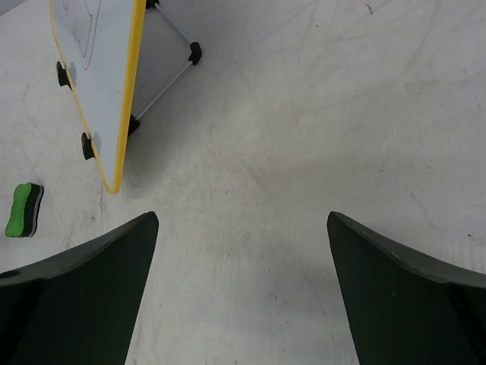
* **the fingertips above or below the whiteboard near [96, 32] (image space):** below
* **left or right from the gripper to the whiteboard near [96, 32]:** left
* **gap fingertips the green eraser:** 0.375 meters
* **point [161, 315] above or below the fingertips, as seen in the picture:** below
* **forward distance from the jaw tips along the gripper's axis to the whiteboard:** 0.177 meters
